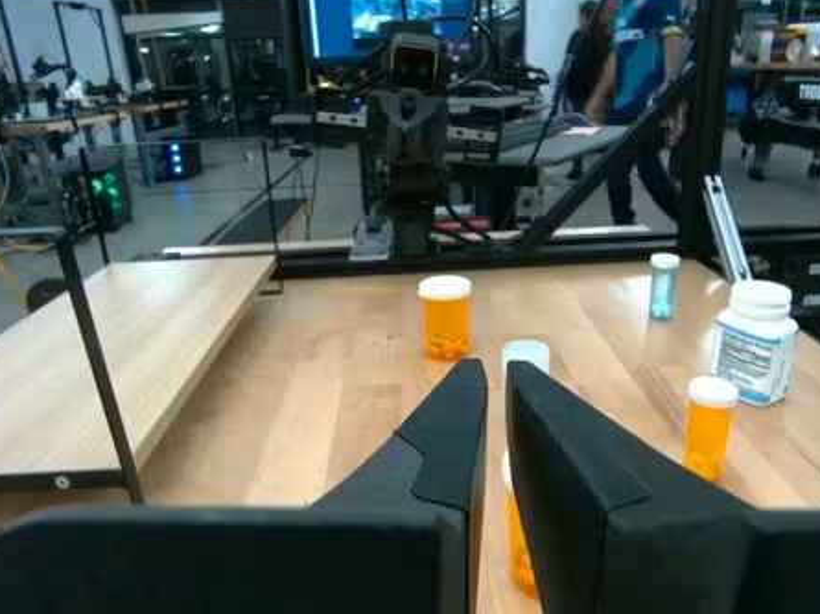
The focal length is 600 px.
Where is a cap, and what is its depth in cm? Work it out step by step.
Pixel: (712, 391)
Endpoints: (690, 392), (739, 392)
Span in pixels = 739 - 690 = 49 px
True span ≈ 2.7 cm
Depth = focal length × true span / span in pixels = 600 × 2.7 / 49 = 33.1 cm
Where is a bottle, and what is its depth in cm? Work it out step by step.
Pixel: (752, 356)
Endpoints: (747, 402), (761, 283)
Span in pixels = √((761 - 747)² + (402 - 283)²) = 120 px
True span ≈ 8.8 cm
Depth = focal length × true span / span in pixels = 600 × 8.8 / 120 = 44.0 cm
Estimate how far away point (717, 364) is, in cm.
45.4
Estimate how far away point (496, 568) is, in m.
0.305
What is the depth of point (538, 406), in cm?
8.5
